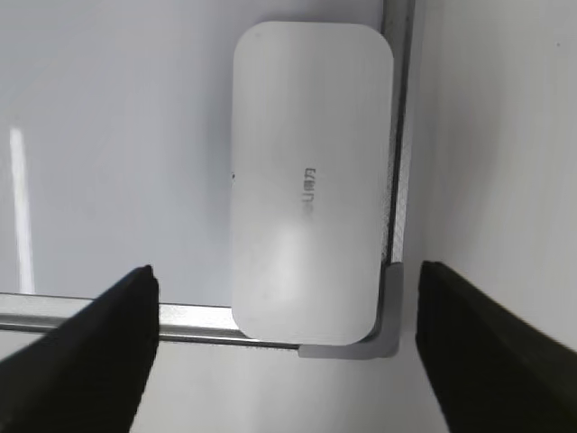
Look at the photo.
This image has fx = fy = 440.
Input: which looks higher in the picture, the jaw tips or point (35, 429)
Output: the jaw tips
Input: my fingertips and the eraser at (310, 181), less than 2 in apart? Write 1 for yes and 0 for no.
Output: 0
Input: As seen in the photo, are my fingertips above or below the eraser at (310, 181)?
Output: below
